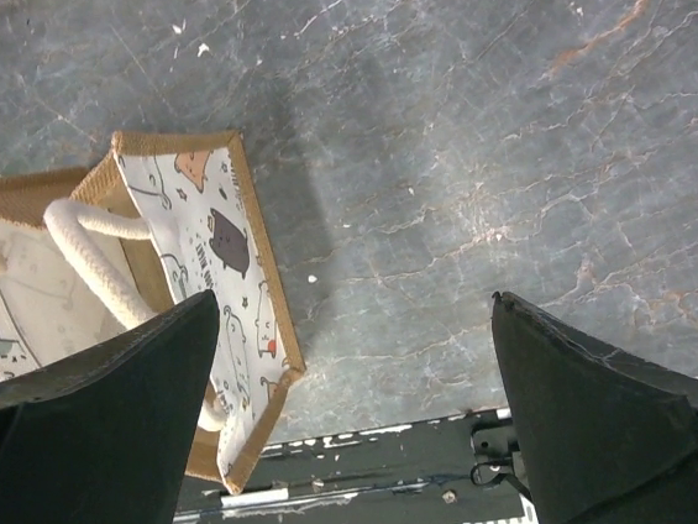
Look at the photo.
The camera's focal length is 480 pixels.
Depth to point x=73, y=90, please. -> about 39.8 centimetres
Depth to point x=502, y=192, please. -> about 37.6 centimetres
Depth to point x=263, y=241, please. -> about 40.5 centimetres
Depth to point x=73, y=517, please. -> about 7.8 centimetres
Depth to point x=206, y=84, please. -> about 38.4 centimetres
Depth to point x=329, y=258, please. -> about 40.7 centimetres
